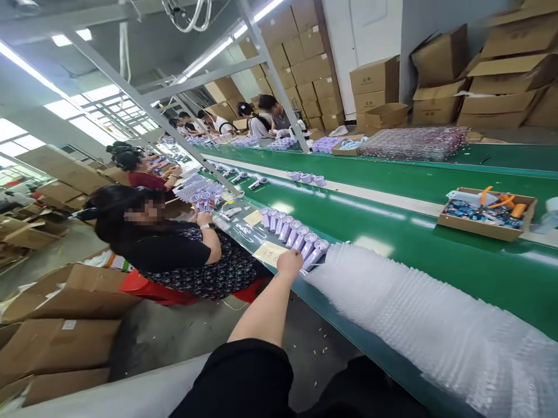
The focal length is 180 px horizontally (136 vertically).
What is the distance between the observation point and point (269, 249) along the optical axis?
80.4 centimetres

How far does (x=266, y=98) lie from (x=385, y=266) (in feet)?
7.26

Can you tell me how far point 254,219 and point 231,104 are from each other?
11.536 ft

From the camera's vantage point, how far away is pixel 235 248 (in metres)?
1.08

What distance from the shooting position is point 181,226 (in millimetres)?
986

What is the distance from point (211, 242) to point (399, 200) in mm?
918

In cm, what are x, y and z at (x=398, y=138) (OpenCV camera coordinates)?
(71.5, -56.0, 102.0)

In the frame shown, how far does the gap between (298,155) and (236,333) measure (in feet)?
5.66

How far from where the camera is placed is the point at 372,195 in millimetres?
850

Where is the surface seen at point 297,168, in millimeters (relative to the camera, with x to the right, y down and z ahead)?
(191, -535, 1819)

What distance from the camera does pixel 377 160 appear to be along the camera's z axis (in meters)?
1.06

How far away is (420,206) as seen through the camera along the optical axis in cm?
68.3

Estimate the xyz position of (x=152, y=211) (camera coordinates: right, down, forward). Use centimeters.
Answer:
(-62.2, 1.4, 97.2)

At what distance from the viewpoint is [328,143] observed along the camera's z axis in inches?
54.42

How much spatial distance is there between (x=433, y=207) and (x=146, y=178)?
247.2 centimetres

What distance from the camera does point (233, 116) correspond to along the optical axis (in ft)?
11.41

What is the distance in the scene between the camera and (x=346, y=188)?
960 millimetres

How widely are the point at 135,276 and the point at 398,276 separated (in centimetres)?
200.8
